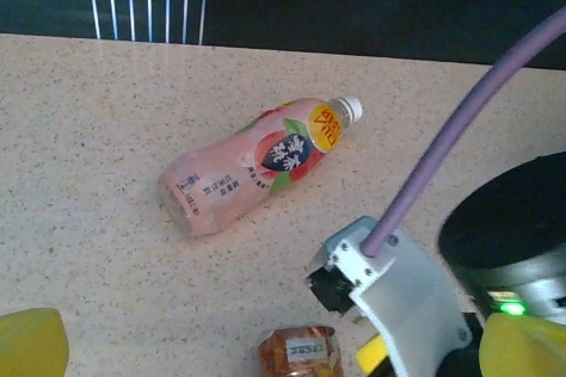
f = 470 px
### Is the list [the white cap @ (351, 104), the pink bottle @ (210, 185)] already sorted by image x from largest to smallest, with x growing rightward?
yes

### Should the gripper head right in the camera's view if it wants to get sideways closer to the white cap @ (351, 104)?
yes

